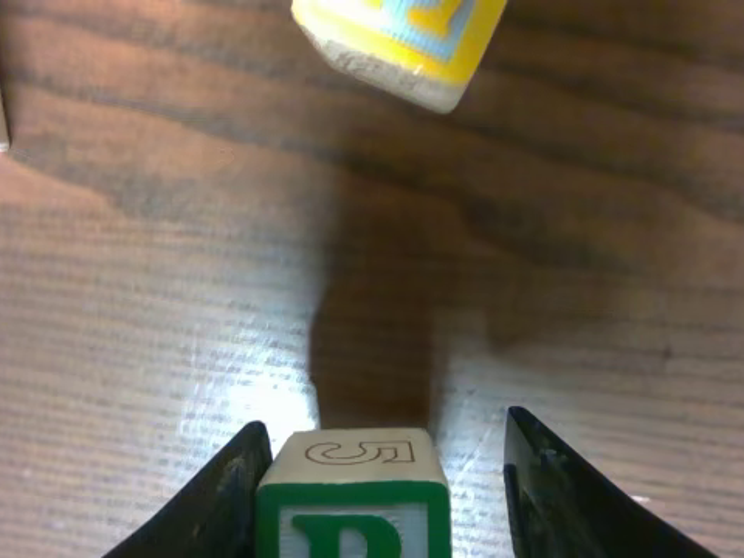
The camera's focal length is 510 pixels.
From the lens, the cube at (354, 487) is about 7 cm away.
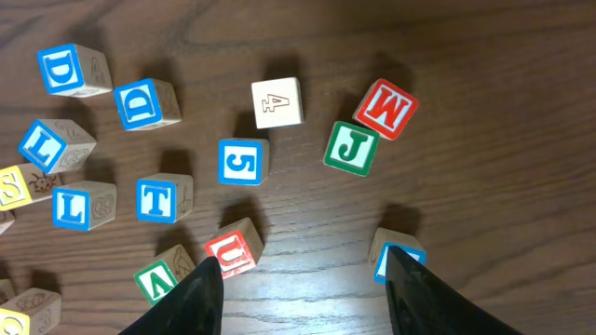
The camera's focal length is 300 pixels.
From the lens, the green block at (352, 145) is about 20 cm away.
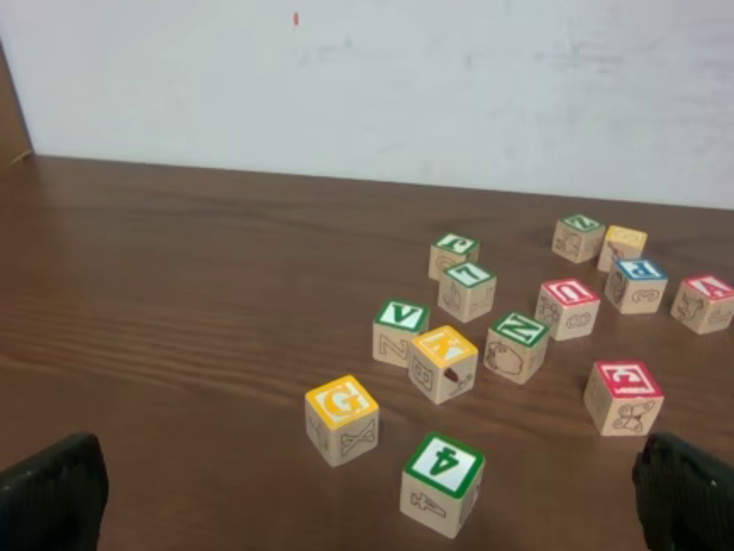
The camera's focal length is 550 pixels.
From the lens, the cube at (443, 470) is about 26 cm away.
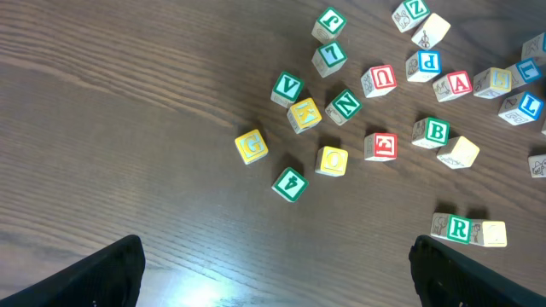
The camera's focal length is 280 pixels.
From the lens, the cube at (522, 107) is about 36 cm away.
